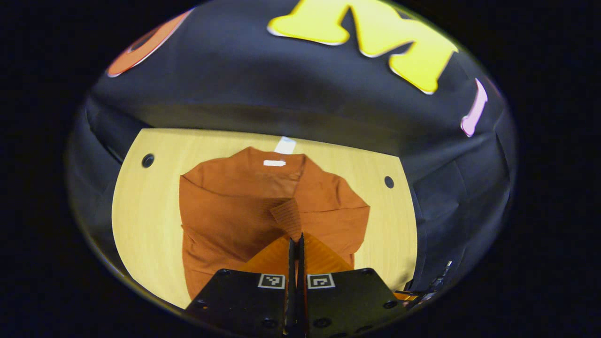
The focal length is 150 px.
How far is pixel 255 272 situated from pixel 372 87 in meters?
0.302

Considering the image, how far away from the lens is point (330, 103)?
24.6 cm

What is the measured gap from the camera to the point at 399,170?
0.508m

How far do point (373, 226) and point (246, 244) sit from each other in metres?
0.346

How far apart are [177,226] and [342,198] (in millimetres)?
436

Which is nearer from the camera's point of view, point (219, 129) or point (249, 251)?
point (249, 251)

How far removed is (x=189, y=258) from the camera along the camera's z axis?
0.714 ft

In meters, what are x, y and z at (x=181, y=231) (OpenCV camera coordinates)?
(-0.279, 0.163, 0.246)

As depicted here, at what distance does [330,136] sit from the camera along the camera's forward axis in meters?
0.403

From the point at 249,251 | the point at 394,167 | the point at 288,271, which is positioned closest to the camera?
the point at 288,271

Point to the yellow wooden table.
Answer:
[141, 211]

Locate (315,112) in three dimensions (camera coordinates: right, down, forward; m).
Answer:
(0.033, -0.134, 0.280)

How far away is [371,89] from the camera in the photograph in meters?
0.199

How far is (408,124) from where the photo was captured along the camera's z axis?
0.286m

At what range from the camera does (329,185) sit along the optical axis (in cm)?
39.7

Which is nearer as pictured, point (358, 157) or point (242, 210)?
point (242, 210)

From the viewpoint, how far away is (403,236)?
14.88 inches

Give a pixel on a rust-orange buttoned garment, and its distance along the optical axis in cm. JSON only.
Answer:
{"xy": [225, 216], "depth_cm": 29.8}

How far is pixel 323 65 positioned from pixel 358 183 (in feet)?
1.222
